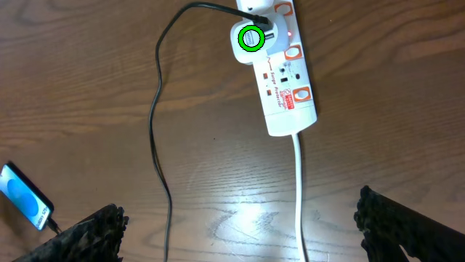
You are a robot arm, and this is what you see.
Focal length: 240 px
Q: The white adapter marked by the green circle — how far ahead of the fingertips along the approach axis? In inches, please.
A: Around 8.8 inches to go.
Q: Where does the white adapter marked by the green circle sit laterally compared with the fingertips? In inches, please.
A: From here, 0.9 inches to the right.
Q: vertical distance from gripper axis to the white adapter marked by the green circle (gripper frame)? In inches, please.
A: Moving 2.1 inches up aligns it.
